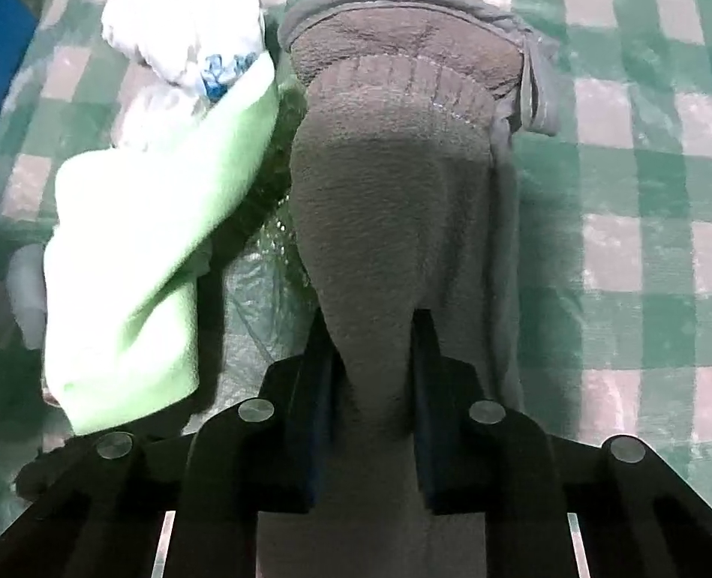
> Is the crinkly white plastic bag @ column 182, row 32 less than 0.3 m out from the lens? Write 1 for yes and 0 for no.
1
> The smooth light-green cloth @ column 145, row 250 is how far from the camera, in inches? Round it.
About 6 in from the camera.
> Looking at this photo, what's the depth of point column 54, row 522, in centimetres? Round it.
Around 5 cm.
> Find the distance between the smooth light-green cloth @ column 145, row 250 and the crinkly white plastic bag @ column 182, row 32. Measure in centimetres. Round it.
About 11 cm.
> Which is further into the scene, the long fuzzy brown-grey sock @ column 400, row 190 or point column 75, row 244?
Looks like point column 75, row 244.
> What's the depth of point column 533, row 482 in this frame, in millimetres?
Point column 533, row 482 sits about 64 mm away.
